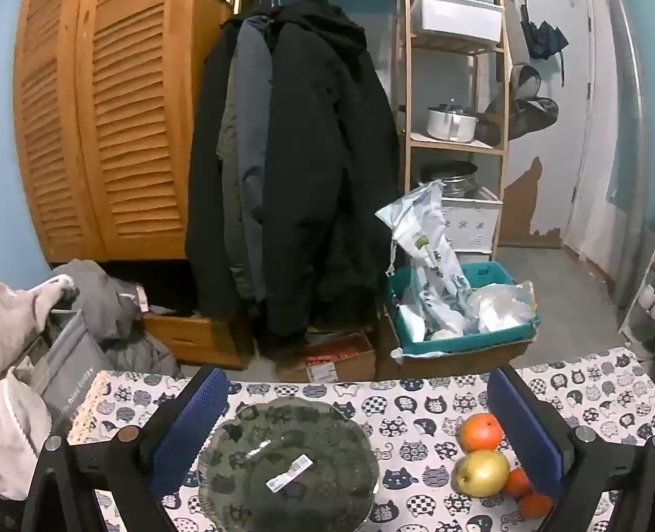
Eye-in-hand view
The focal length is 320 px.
Depth comparison between the spot at x=486, y=159 and the spot at x=446, y=509: which is farther?
a: the spot at x=486, y=159
b: the spot at x=446, y=509
a
Depth comparison between the spot at x=284, y=173 and the spot at x=153, y=371: which is farther?
a: the spot at x=284, y=173
b: the spot at x=153, y=371
b
The spot at x=322, y=271 — depth?
a: 764 mm
b: 1219 mm
a
How far away from the viewer does the spot at x=490, y=23 sit?
a: 254 mm
b: 2418 mm
c: 539 mm
d: 1141 mm
c
distance from camera to the spot at x=379, y=287?
a: 766 mm
b: 471 mm
c: 290 mm
d: 178 mm
a
Based on this photo, what's the distance between the spot at x=490, y=23 and the spot at x=284, y=173?
a: 658 mm
b: 1671 mm
c: 1049 mm
a
